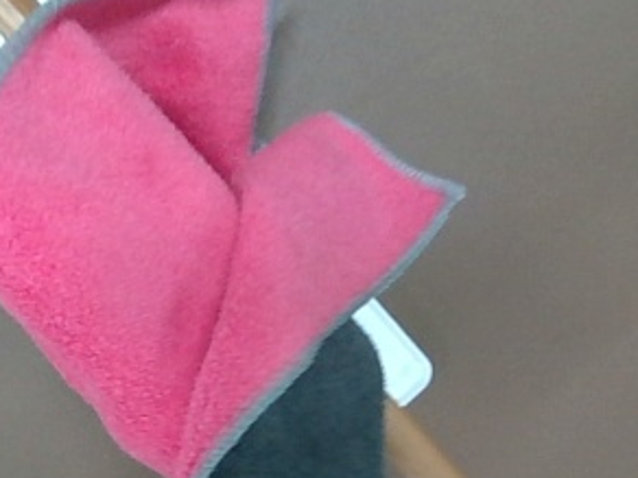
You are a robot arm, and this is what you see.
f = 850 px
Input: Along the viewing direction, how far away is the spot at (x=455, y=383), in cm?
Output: 38.7cm
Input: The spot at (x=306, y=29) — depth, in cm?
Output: 36.4cm
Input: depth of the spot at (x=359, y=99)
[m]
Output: 0.369m
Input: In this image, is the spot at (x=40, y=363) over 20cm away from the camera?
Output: yes
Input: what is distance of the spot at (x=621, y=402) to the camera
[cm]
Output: 40.2cm
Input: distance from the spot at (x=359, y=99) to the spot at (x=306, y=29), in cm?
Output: 3.5cm
